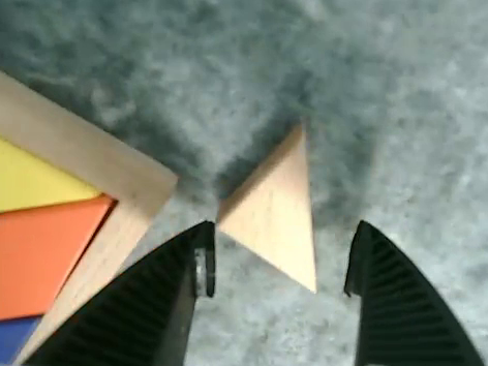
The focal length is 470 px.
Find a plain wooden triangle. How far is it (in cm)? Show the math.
Pixel: (272, 205)
Endpoints: (219, 214), (310, 207)
Size in pixels = √((310 - 219)² + (214 - 207)²) = 91 px
Physical size ≈ 2.4 cm
Depth = focal length · physical size / size in pixels = 470 · 2.4 / 91 = 12.4 cm
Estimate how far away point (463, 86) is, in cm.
10.7
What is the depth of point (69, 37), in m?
0.11
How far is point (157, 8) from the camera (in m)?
0.10
